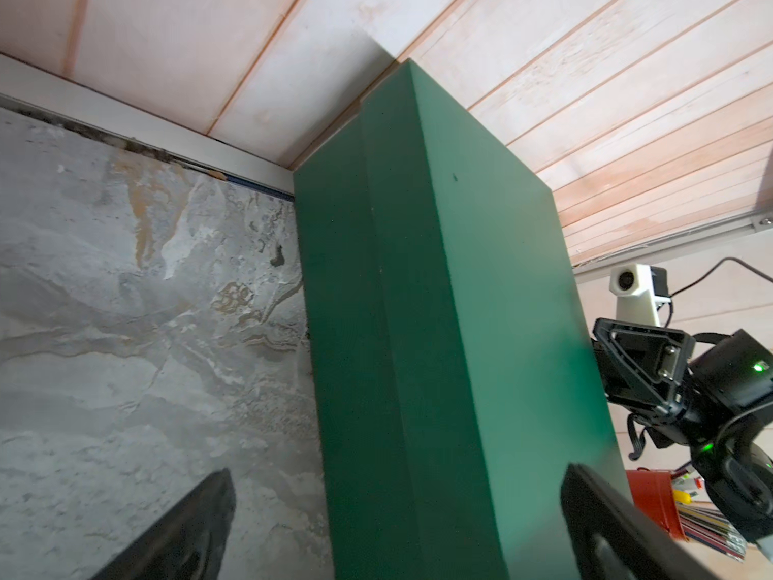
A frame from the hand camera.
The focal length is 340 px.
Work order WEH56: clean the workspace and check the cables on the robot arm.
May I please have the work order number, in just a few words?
Work order WEH56

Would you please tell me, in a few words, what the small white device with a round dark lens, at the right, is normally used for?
Capturing images or video

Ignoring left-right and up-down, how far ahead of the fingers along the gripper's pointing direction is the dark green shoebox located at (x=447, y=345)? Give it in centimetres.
6.4

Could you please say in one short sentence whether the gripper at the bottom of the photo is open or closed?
The gripper is open.

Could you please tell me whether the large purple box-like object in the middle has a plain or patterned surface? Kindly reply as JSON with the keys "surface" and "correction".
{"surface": "plain", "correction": "The large box-like object is green, not purple."}

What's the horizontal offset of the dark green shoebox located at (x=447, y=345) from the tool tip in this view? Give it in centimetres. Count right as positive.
2.1

